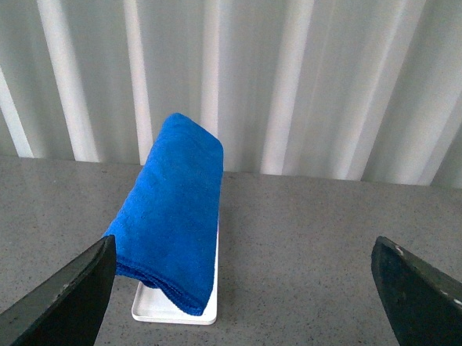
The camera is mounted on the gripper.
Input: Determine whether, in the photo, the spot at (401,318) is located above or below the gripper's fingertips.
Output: Below.
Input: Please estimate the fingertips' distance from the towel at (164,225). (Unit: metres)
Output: 0.229 m.
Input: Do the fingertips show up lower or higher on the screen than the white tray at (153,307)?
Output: Higher.
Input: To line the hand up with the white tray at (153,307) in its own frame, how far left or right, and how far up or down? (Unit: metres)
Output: Left 0.085 m and down 0.269 m.
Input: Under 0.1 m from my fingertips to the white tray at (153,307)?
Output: No.
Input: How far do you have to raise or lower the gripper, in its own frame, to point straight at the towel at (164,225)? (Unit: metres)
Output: Down 0.129 m.
